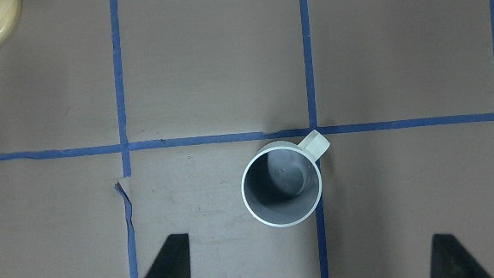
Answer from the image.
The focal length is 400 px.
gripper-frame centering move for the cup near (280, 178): 1.0 cm left / 7.9 cm down
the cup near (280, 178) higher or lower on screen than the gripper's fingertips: higher
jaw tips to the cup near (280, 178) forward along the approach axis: 33.4 cm
